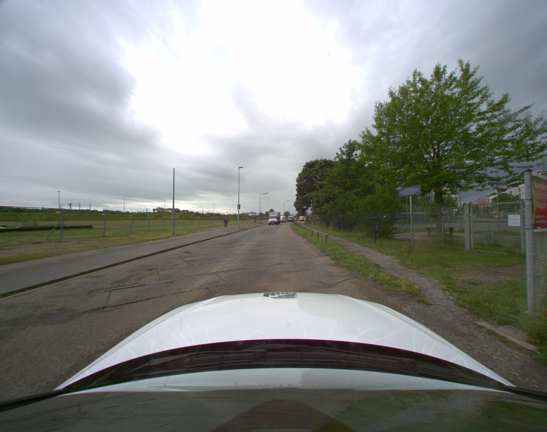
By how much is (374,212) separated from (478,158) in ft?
20.0

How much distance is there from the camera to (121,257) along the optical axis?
25.5 feet

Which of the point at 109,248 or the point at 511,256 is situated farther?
the point at 109,248

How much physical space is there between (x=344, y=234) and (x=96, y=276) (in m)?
14.9

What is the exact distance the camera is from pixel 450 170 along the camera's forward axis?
36.5 feet

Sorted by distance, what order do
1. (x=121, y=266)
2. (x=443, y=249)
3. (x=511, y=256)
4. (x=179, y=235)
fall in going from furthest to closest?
(x=179, y=235), (x=443, y=249), (x=511, y=256), (x=121, y=266)

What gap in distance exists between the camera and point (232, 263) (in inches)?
271

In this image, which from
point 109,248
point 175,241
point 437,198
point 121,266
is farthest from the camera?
point 175,241

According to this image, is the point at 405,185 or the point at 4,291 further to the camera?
the point at 405,185

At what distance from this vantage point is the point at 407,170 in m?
9.66

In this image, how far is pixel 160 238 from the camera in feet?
47.2

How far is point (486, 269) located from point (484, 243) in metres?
6.31

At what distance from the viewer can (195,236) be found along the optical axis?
16865 mm

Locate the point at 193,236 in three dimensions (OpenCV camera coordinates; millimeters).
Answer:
(-6771, 1738, 16611)

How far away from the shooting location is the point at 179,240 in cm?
1373

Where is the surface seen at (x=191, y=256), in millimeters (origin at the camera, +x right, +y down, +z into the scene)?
(-3509, 1687, 8390)

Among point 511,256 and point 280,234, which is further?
point 280,234

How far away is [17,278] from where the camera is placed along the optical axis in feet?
16.5

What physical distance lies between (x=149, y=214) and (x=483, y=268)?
2629 centimetres

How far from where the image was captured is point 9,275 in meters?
5.34

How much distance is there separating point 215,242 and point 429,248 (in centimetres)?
1162

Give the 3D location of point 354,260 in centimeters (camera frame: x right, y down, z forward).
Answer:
(262, 153, 700)

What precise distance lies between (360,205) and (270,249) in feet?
26.7
